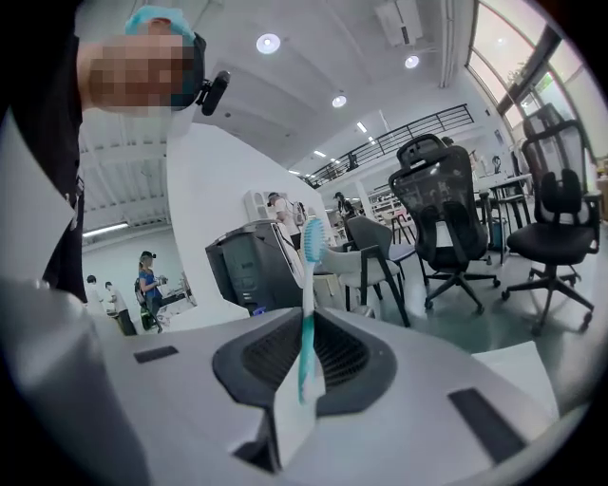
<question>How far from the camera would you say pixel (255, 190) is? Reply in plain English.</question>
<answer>Around 2.70 m.</answer>
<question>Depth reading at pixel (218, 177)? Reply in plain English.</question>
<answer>Roughly 2.39 m from the viewpoint.</answer>
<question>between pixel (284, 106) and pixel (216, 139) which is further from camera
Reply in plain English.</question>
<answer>Pixel (284, 106) is further away.</answer>
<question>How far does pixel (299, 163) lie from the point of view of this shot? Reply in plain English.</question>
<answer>Close to 6.32 m.</answer>
